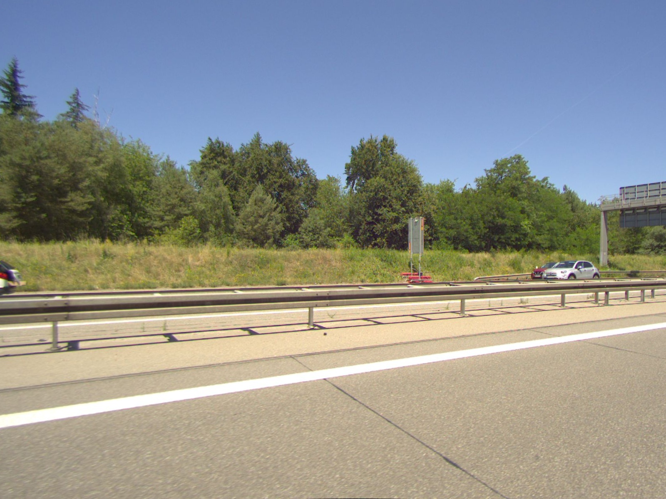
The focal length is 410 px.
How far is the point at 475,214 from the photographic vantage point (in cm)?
4754

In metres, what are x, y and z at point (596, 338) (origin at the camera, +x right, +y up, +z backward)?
(4.40, -1.43, -6.56)

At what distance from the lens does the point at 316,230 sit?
53864 mm

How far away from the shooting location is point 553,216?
5506 cm

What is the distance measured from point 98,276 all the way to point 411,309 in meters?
20.1

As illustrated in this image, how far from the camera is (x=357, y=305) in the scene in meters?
10.9

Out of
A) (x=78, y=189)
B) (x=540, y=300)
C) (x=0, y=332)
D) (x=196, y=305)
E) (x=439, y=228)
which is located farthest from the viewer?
(x=439, y=228)

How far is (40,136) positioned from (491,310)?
117 feet

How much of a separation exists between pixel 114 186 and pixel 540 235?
165ft

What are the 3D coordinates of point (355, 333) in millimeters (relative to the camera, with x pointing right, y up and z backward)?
(395, -1376, -6942)

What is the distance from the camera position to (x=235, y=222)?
163ft

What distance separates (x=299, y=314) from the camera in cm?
912

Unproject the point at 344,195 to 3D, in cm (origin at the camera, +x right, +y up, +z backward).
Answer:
(178, 747, -5911)

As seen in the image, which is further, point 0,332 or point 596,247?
point 596,247

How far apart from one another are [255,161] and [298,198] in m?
7.76

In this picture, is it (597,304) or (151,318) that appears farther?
(597,304)

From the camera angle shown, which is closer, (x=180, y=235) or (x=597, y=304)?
(x=597, y=304)

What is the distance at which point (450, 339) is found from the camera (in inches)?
254

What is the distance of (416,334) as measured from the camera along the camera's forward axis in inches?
270

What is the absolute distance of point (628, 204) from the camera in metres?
44.6

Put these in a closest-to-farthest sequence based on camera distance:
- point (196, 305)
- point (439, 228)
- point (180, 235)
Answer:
point (196, 305)
point (180, 235)
point (439, 228)

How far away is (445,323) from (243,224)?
44411mm

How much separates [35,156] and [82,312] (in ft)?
107
